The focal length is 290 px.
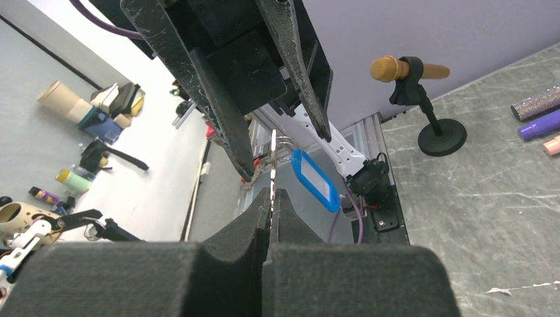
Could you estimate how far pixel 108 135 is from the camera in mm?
2579

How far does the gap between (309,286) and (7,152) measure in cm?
288.4

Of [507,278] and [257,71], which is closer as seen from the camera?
[257,71]

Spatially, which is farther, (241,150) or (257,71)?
(257,71)

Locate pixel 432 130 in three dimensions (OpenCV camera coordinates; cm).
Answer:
(37.8, -6.8, 72.9)

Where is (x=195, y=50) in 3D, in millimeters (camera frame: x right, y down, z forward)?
(-53, -63, 168)

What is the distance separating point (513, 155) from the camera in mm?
591

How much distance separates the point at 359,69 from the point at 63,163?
2.541m

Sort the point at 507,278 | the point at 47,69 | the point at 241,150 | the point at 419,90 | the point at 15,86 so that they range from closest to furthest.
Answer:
the point at 241,150
the point at 507,278
the point at 419,90
the point at 15,86
the point at 47,69

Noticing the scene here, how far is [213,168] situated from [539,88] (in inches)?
109.39

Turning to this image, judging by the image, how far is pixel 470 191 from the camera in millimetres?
602

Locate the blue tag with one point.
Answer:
(315, 179)

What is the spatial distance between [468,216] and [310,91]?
57.8cm

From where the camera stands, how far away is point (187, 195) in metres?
2.914

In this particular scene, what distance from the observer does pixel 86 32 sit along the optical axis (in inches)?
107.59

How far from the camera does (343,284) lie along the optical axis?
31 millimetres

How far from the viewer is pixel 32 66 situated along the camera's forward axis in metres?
2.447

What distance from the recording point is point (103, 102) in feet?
8.843
